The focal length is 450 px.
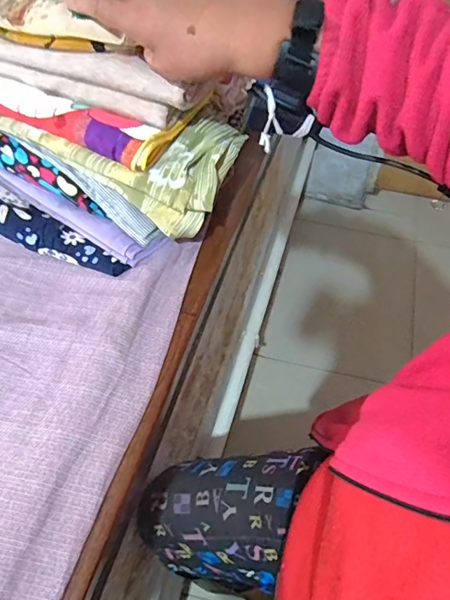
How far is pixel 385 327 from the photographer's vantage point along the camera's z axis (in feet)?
4.197

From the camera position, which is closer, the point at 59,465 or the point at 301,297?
the point at 59,465

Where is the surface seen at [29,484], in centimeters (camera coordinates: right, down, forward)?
(-14.8, 14.6, 35.9)

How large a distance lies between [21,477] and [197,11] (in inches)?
15.53

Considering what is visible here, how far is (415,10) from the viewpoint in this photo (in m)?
0.325

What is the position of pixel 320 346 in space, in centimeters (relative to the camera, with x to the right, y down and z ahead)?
(28.6, 14.0, 124.6)

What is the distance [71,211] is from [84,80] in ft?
0.444

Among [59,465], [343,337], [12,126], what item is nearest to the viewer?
[59,465]

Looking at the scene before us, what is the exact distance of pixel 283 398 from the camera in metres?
1.167

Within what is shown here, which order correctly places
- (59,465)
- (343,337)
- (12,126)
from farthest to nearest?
(343,337) > (12,126) > (59,465)

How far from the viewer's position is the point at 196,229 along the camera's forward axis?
492mm

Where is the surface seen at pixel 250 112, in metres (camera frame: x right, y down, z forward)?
(0.027, -0.166, 0.412)

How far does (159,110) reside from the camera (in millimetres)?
459

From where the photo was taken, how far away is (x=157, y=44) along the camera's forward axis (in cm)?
40.0

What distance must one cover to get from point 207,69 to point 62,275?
0.839 ft

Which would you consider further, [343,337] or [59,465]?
[343,337]

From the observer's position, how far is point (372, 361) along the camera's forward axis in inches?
47.70

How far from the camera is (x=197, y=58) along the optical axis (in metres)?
0.388

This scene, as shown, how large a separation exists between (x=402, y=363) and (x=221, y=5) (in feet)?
3.521

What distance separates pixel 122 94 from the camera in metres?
0.462

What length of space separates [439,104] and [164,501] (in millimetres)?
533

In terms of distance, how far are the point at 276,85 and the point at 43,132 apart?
0.243m
